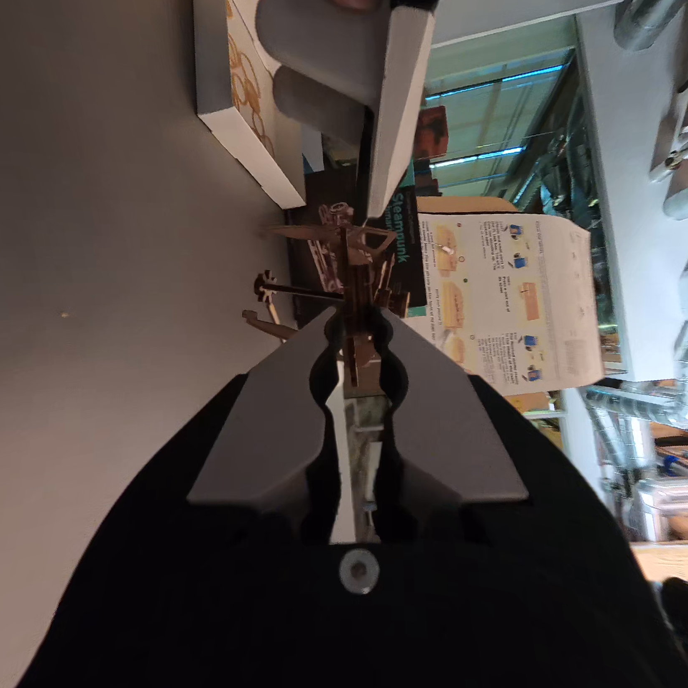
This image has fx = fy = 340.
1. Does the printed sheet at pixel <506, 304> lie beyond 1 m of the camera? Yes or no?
no
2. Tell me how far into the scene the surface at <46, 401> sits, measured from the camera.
15.2 cm
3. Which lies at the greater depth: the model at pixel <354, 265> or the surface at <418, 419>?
the model at pixel <354, 265>
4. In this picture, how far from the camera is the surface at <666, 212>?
231.6 cm
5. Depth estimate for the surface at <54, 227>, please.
16.1 cm
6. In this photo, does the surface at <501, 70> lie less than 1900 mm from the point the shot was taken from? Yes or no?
no
